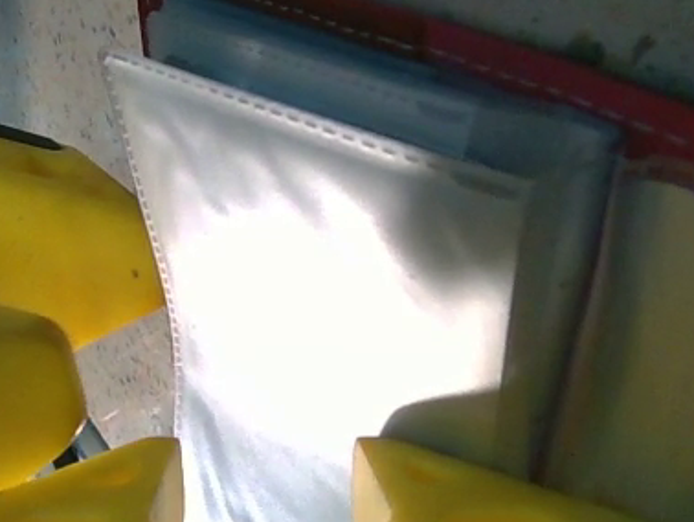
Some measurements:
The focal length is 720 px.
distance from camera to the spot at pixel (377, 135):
75 millimetres
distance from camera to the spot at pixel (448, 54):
74 millimetres
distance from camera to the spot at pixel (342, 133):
76 millimetres
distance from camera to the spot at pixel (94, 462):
81 millimetres
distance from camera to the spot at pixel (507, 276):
71 millimetres
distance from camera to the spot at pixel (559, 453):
80 millimetres
